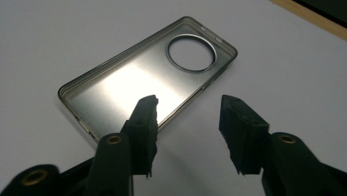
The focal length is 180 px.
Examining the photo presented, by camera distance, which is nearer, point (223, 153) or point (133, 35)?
point (223, 153)

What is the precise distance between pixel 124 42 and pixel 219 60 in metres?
0.109

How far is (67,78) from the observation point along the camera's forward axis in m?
0.161

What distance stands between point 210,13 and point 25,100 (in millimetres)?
232

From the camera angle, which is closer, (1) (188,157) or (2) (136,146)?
(2) (136,146)

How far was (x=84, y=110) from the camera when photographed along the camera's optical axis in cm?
14.9

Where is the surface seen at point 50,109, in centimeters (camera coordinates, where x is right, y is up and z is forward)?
(-10.0, -1.0, 14.4)

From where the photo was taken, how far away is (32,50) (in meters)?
0.167

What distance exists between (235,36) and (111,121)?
186mm

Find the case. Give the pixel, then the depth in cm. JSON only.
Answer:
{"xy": [135, 82], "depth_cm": 17.1}

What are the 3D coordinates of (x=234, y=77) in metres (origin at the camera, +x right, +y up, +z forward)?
(0.068, 0.023, 0.196)

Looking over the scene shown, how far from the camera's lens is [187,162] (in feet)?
0.469

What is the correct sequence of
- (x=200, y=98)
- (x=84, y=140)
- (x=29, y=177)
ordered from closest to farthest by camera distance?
(x=29, y=177) < (x=84, y=140) < (x=200, y=98)

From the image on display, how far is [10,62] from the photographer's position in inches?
6.19

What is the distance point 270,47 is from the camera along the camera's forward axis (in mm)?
232

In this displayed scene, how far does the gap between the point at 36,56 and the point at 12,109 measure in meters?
0.056

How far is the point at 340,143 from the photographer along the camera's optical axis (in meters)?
0.176

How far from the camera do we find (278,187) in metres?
0.061
